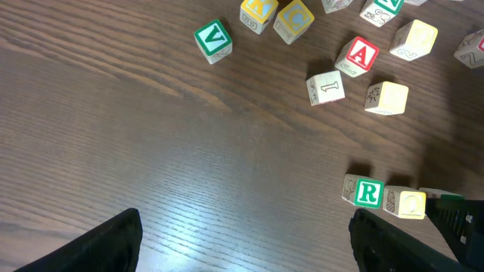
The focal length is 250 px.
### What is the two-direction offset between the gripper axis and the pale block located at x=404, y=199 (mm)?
175 mm to the right and 106 mm down

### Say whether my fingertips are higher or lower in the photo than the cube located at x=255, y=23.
Lower

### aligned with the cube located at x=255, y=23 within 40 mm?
No

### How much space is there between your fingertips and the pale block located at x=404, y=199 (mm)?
~246 mm

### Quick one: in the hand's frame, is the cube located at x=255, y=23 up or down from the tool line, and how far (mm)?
66 mm up

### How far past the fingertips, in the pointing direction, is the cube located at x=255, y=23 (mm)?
~221 mm

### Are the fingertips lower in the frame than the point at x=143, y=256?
No

